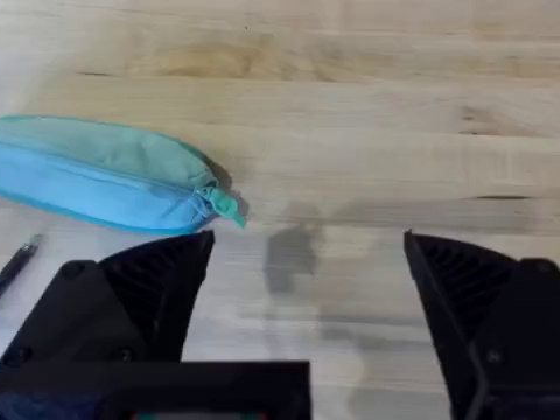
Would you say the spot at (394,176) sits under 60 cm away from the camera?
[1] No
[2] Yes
[2]

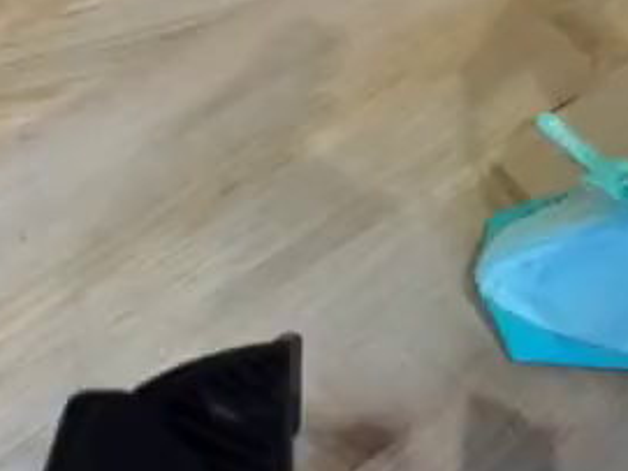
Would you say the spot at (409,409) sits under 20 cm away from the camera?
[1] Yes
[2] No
[2]

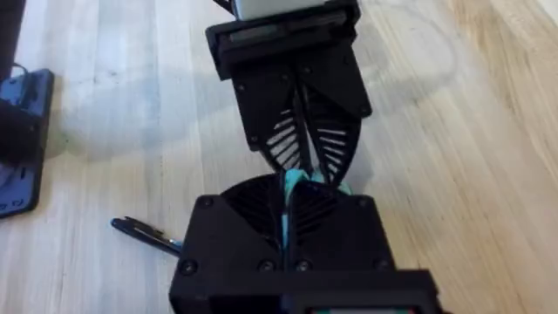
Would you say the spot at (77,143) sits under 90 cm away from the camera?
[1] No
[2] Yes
[2]

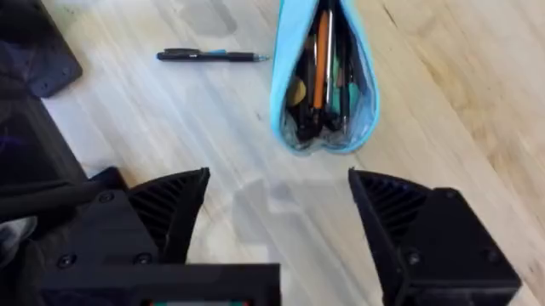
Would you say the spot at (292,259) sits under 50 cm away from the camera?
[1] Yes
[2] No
[1]

